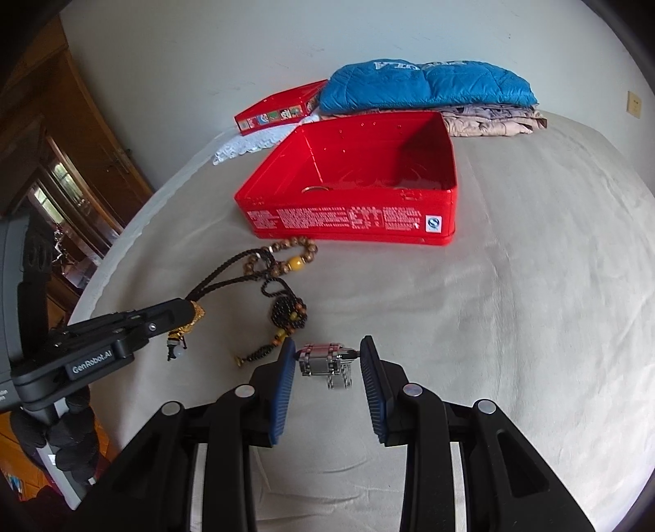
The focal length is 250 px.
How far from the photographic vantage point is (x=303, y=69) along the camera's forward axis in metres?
0.61

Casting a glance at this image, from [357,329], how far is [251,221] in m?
0.19

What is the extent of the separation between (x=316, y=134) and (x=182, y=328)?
0.39m

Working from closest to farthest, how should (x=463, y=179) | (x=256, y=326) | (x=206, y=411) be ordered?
(x=206, y=411) → (x=256, y=326) → (x=463, y=179)

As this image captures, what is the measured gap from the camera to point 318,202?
0.24 meters

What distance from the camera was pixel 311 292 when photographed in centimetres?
24.9

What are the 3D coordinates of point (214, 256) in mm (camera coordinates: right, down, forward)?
(-160, -33, 333)

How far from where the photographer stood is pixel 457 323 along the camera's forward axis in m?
0.19

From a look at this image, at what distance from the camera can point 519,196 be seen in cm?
24.6

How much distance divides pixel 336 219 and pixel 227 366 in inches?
7.33

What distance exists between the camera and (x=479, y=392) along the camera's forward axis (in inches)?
5.94

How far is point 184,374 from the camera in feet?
0.76

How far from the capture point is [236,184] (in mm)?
460

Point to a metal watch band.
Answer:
[327, 362]

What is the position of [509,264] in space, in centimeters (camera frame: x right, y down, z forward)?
(18.1, -1.4, 20.1)

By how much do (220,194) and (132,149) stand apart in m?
1.35

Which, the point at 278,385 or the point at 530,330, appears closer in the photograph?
the point at 278,385

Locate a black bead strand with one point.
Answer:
(286, 315)

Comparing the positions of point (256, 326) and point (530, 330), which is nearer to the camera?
point (530, 330)
